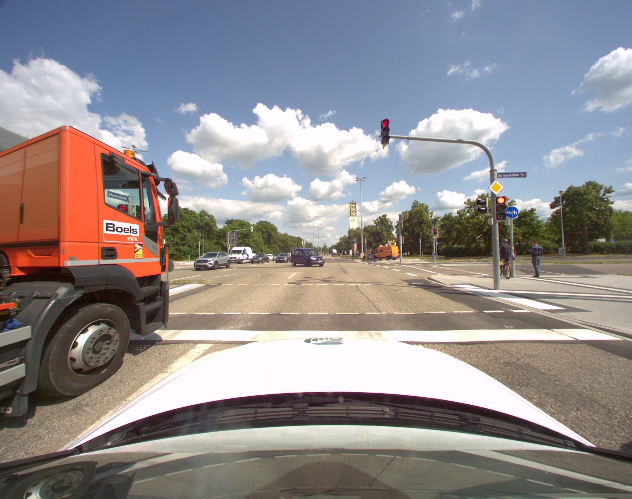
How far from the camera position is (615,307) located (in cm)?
554

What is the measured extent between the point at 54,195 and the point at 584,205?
4567 centimetres

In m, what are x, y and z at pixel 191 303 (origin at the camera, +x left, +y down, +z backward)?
(3.73, 1.59, -6.85)

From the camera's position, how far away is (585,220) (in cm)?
2999

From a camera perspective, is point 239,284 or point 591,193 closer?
point 239,284

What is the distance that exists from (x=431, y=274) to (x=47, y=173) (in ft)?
44.1

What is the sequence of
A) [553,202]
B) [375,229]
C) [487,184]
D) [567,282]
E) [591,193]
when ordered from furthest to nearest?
[375,229] → [553,202] → [591,193] → [567,282] → [487,184]

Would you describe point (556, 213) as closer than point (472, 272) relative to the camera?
No

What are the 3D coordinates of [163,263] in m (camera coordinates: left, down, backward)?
(2.55, 0.25, -3.86)

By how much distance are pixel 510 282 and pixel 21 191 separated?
43.0 ft

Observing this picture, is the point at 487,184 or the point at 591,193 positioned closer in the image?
the point at 487,184

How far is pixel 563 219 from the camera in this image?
3085 centimetres

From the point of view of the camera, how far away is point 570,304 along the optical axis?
5.95 meters

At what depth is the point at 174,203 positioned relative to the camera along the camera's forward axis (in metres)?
3.87

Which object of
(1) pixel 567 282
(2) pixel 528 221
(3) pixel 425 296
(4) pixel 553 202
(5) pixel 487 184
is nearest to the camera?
(3) pixel 425 296

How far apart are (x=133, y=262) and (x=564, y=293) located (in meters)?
10.9

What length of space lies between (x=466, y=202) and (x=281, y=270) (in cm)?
3439

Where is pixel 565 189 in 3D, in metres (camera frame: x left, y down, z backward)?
(-31.56, -7.42, -30.46)

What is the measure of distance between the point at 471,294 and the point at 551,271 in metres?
10.2

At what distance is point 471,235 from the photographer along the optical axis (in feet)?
126

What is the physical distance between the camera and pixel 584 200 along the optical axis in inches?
1183

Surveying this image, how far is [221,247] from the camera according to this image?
207ft

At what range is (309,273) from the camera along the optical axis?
48.5 ft
